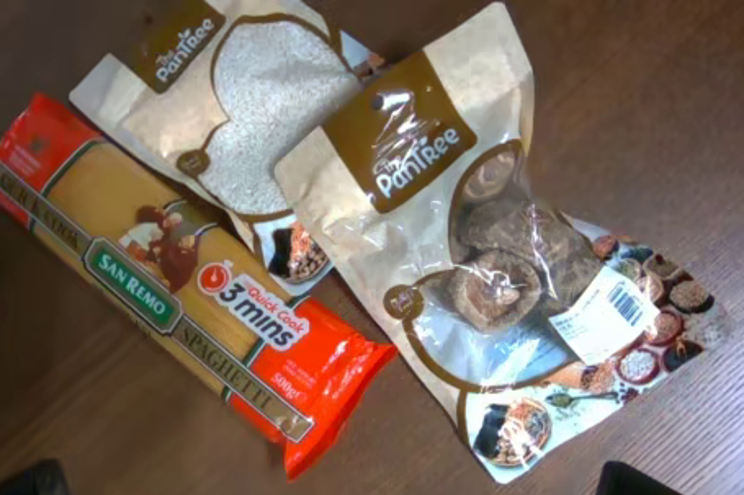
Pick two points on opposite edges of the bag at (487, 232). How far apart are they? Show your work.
True size: about 22.5 cm
Edge pixels: (378, 79), (614, 409)
Size in the image = sqrt((614 - 378)^2 + (409 - 79)^2) = 406 px
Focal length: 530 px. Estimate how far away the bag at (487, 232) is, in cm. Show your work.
Distance from the camera = focal length * true size / size in the image = 530 * 22.5 / 406 = 29.4 cm
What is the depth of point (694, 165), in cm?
30.8
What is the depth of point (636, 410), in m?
0.300
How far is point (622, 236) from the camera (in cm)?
28.2
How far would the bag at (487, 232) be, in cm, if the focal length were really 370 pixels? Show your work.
Distance from the camera = focal length * true size / size in the image = 370 * 22.5 / 406 = 20.5 cm
